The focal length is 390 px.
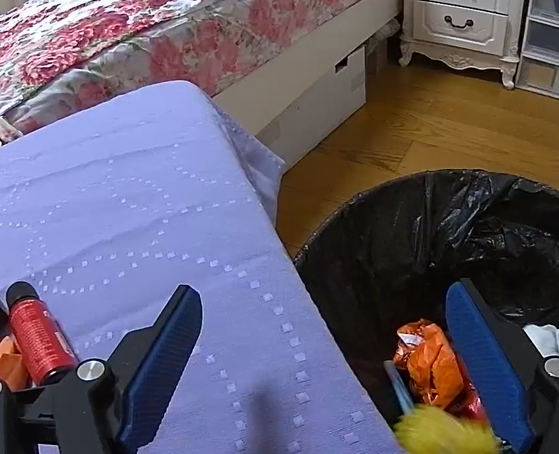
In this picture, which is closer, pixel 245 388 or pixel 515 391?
pixel 515 391

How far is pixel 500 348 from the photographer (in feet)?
0.256

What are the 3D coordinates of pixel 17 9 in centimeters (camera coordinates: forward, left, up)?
(129.0, 126.0, 94.8)

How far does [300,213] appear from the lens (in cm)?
110.3

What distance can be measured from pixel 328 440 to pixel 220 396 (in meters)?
0.044

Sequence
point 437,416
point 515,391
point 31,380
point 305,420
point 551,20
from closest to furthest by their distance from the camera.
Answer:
1. point 515,391
2. point 305,420
3. point 31,380
4. point 437,416
5. point 551,20

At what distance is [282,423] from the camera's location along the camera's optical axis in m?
0.129

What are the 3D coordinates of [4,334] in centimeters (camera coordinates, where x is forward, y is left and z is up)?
(16.9, 15.2, -6.2)

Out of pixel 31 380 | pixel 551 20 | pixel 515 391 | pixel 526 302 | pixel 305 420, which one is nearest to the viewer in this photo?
pixel 515 391

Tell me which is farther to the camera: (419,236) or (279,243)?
(419,236)

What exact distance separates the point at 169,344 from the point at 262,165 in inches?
11.92

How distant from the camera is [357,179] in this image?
1.155 meters

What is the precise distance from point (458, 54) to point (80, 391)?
175.7 cm

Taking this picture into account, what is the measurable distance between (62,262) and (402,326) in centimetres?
25.7

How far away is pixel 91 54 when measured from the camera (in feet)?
1.714

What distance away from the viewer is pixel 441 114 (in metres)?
1.325

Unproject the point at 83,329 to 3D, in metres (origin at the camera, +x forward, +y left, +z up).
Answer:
(0.168, 0.095, -0.051)

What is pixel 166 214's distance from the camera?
0.212 meters

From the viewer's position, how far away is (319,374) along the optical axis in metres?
0.140

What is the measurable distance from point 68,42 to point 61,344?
1.900 feet

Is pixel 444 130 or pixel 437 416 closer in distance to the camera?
pixel 437 416

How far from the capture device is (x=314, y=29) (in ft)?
3.235

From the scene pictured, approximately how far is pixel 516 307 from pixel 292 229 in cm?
79.3
